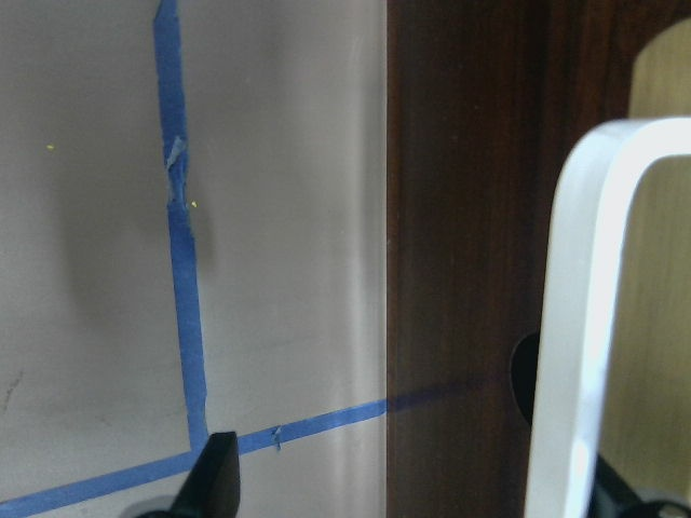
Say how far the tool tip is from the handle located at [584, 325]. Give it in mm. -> Roughly 76 millimetres.
